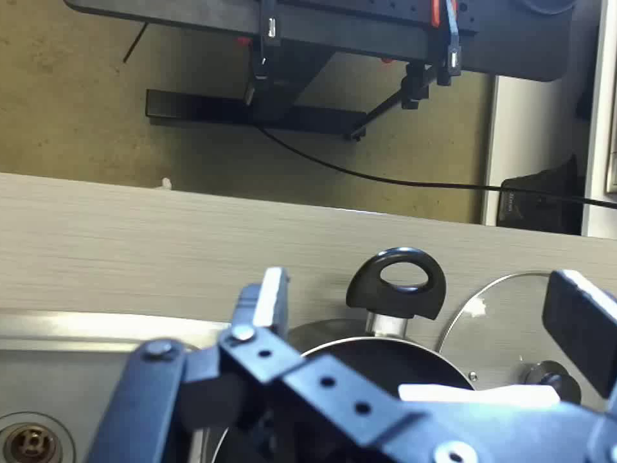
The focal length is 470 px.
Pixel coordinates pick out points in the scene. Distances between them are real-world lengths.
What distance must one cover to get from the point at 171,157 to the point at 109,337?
97.7 cm

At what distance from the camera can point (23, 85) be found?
1.287m

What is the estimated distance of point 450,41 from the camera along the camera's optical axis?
527 millimetres

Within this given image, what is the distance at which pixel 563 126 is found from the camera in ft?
5.031

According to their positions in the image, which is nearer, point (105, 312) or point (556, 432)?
point (556, 432)

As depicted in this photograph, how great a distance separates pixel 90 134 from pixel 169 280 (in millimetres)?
1035

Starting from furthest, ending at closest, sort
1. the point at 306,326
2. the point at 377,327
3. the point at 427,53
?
the point at 427,53 → the point at 306,326 → the point at 377,327

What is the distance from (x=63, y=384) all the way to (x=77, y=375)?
0.020 m

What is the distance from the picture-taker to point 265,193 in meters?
1.426

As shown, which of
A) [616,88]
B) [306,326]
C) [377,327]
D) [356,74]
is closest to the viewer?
[377,327]

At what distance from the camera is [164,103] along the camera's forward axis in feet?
4.324

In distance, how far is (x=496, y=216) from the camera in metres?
1.524

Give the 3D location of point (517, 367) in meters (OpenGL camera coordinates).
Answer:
(0.231, -0.151, -0.514)

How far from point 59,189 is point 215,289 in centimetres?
16.5

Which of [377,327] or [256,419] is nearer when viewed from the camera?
[256,419]

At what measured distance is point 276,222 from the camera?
47.1 cm

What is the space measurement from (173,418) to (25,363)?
24.84 inches

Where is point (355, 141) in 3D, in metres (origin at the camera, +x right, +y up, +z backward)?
(0.150, 0.290, -1.507)

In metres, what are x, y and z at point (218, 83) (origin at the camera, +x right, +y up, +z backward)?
(-0.261, 0.432, -1.393)

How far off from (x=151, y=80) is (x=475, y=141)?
105.1 cm

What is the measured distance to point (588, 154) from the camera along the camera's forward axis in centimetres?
119.3

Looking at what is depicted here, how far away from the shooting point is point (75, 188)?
1.425 ft
